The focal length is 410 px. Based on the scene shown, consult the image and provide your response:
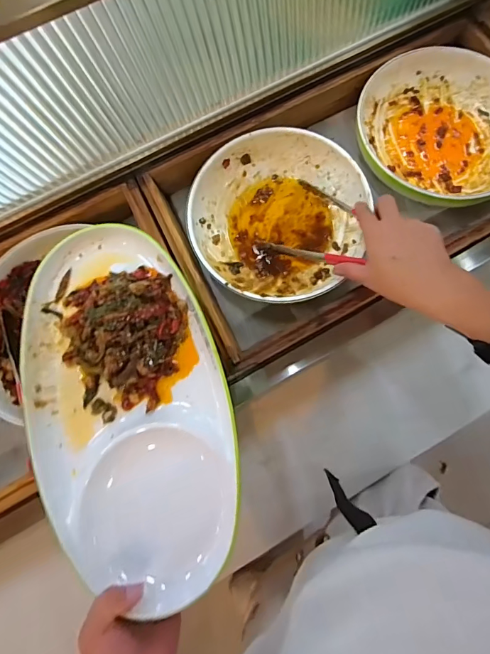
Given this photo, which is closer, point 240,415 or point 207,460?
point 207,460

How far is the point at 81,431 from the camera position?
1.547 ft

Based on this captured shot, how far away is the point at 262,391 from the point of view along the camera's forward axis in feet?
2.20

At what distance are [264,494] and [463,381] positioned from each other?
347 millimetres

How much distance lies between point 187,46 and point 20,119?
0.36 m

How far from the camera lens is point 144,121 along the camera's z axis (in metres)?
0.85

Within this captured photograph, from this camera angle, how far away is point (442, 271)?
1.237 feet

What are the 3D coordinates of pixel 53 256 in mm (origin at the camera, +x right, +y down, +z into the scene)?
(-212, -83, 465)

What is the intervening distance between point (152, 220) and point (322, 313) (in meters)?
0.26

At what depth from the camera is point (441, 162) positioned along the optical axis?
1.797 ft

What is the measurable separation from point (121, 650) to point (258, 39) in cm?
88.8

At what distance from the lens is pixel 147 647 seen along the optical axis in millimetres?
436

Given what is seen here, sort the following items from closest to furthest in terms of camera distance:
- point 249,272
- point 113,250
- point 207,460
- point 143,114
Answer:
point 207,460 → point 113,250 → point 249,272 → point 143,114

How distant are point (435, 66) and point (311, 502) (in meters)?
0.69

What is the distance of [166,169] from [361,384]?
1.458 ft

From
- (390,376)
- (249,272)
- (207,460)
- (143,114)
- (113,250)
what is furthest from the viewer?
(143,114)

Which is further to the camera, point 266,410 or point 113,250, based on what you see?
point 266,410

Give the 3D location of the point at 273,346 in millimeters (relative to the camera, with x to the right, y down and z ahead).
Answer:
(35, 18, 495)

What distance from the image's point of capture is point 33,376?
1.507 feet

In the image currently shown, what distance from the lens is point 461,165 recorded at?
0.55 metres

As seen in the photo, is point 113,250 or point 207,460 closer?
point 207,460

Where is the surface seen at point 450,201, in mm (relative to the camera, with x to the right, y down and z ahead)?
(281, -170, 509)

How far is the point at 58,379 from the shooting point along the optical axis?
1.540 ft
